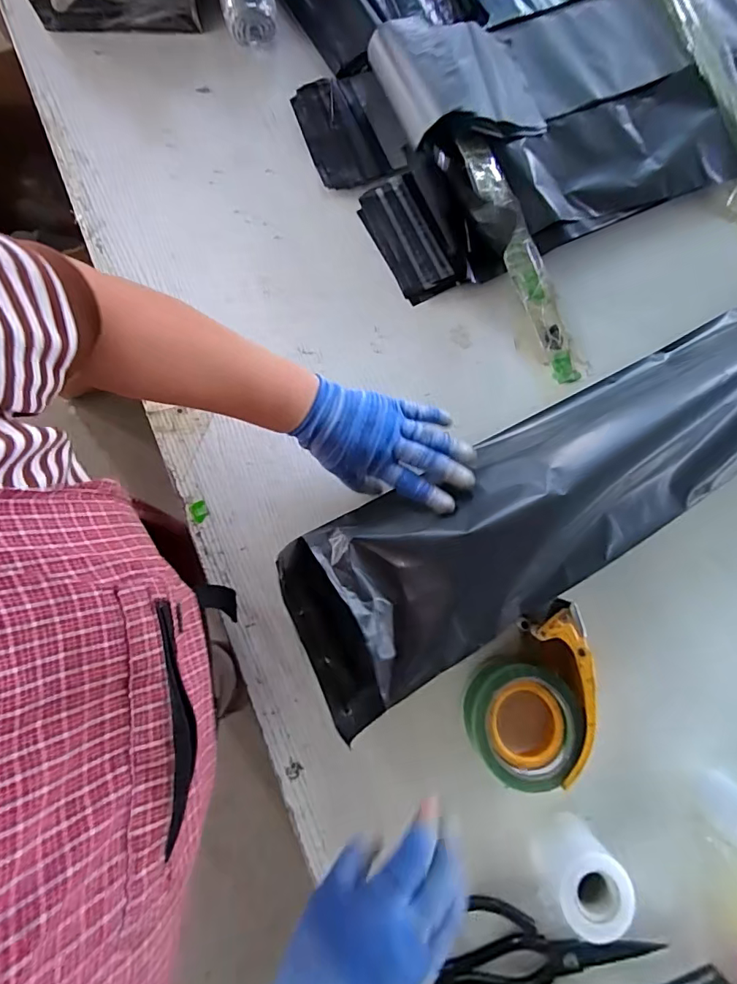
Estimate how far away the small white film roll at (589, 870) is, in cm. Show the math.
Edges: (536, 832), (627, 934)
Real size ≈ 12.2 cm
Size in pixels = sqrt((627 - 536)^2 + (934 - 832)^2) = 137 px
Focal length ≈ 480 px
Distance from the camera = focal length * real size / size in pixels = 480 * 12.2 / 137 = 42.7 cm
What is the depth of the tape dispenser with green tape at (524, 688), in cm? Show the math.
Edges: (556, 599), (556, 790)
Real size ≈ 18.6 cm
Size in pixels = 790 - 599 = 191 px
Distance from the camera = focal length * real size / size in pixels = 480 * 18.6 / 191 = 46.7 cm
